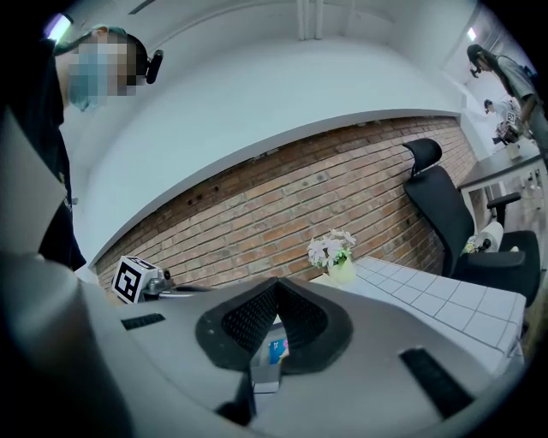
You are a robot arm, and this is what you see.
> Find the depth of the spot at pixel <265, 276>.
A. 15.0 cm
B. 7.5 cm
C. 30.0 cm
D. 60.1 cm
D
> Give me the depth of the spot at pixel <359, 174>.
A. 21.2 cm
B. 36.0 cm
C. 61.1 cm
C
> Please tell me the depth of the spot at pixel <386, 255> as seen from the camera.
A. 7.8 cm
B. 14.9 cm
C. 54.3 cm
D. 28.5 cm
C
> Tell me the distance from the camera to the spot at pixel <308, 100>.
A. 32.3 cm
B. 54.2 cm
B
